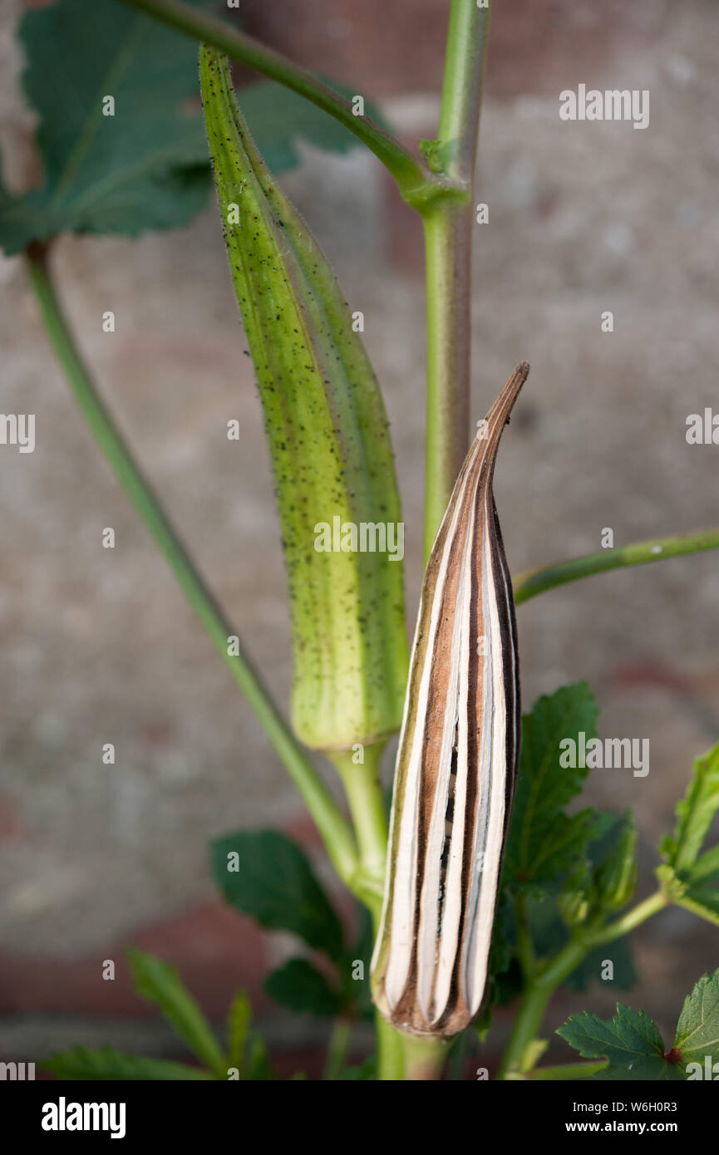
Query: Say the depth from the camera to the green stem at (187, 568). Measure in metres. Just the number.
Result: 0.279
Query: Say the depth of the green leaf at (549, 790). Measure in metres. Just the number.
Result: 0.245
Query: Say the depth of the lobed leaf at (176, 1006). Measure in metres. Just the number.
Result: 0.329
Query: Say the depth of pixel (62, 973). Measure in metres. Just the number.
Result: 0.413
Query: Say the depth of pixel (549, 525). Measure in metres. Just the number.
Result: 0.383
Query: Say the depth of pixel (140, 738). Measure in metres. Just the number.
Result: 0.402
